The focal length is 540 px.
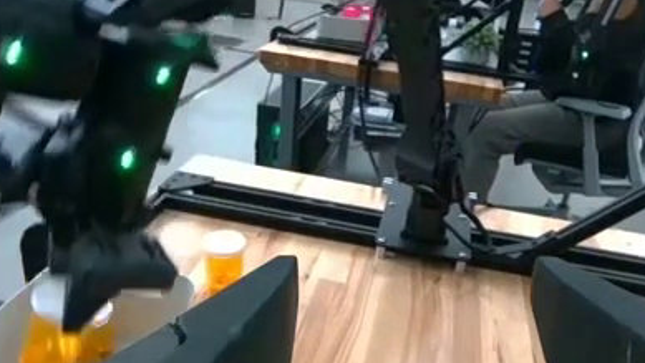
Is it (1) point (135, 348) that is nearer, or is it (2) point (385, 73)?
(1) point (135, 348)

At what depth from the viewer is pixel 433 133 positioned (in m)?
0.63

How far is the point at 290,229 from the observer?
2.461 feet

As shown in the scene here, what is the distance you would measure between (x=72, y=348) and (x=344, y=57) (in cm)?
141.8

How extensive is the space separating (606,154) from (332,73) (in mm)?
970

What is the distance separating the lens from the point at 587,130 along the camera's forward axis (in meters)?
1.66

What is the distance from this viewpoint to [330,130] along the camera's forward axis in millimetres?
2631

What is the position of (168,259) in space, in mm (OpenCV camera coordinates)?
(-121, 62, 438)

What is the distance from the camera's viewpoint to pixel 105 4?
32.3 cm

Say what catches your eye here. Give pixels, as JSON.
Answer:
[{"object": "seated person", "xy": [597, 62]}]

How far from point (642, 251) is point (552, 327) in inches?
31.13

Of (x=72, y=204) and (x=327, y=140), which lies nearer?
(x=72, y=204)

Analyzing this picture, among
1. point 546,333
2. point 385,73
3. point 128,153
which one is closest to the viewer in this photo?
point 546,333

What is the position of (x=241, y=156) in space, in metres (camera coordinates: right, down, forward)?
(-0.428, -0.133, 2.952)

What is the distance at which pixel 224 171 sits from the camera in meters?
0.88

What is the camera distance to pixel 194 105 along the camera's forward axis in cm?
359.8

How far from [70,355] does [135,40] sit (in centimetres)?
28.4

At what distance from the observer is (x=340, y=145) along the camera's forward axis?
264.5 centimetres
